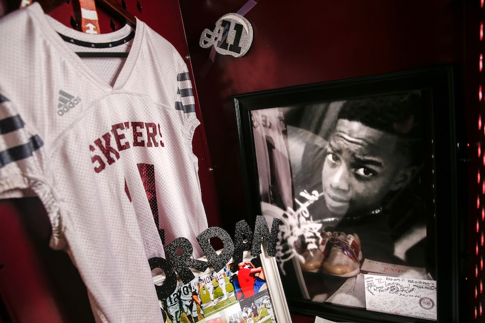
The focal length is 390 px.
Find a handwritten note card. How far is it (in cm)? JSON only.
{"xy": [401, 296], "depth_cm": 78.9}
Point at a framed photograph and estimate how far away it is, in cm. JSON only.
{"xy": [229, 294], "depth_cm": 75.8}
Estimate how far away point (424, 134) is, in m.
0.70
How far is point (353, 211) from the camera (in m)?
0.79
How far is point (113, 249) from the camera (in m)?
0.64
